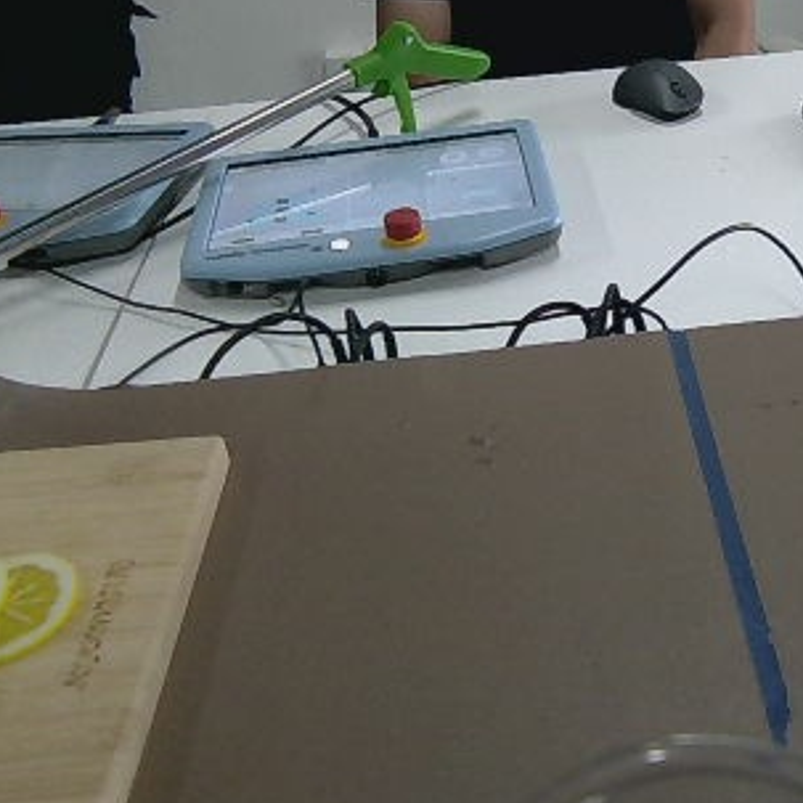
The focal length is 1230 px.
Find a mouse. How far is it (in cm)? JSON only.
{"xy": [653, 88], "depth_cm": 120.8}
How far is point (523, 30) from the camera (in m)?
1.519
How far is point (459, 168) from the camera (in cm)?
105.9
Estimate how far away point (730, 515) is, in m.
0.546
